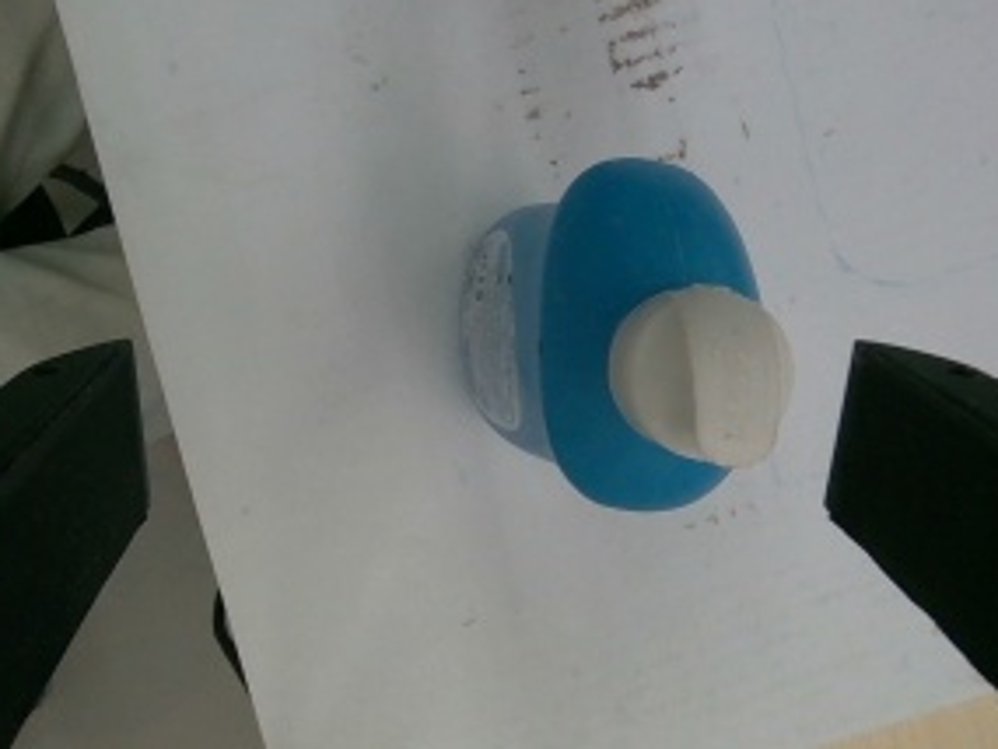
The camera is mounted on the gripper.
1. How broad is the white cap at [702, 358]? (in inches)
Around 1.2 inches.
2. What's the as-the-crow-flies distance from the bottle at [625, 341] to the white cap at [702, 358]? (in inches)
Around 0.6 inches.
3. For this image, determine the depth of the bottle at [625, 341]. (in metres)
Around 0.147 metres.
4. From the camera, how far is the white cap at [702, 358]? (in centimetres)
Around 13.5 centimetres.
